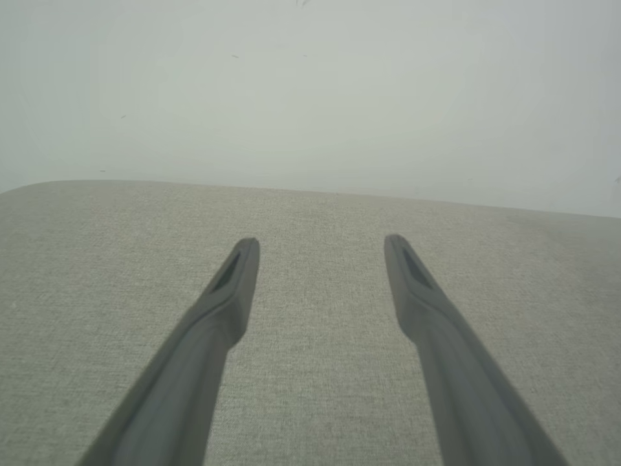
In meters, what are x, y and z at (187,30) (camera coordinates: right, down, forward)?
(-0.203, -0.336, 0.522)

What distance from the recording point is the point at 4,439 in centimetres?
17.5

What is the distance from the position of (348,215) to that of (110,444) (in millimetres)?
365

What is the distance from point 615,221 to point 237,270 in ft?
2.10

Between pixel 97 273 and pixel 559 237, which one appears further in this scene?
pixel 559 237

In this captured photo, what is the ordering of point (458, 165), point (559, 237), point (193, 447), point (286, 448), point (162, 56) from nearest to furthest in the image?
point (193, 447) < point (286, 448) < point (559, 237) < point (162, 56) < point (458, 165)

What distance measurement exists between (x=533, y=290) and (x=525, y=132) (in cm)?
45.3

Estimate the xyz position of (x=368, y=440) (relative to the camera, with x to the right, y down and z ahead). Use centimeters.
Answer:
(3.4, 12.3, 18.7)

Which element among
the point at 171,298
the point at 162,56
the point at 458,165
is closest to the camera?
the point at 171,298

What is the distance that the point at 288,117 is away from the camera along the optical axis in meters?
0.59

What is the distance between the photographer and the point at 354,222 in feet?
1.27

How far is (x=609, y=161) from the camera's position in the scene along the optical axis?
62.2 centimetres

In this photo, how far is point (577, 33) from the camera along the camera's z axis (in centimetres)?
49.9

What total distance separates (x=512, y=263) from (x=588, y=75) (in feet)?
1.64

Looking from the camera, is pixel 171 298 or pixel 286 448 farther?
pixel 171 298

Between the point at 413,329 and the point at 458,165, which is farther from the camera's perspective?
the point at 458,165

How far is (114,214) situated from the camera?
379mm

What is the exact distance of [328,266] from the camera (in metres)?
0.31

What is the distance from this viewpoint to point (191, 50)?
0.54 metres

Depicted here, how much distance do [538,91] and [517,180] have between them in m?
0.19

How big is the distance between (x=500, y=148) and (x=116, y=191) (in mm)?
686

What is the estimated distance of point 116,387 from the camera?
203mm

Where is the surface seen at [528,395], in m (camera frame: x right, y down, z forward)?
(0.151, 0.114, 0.207)
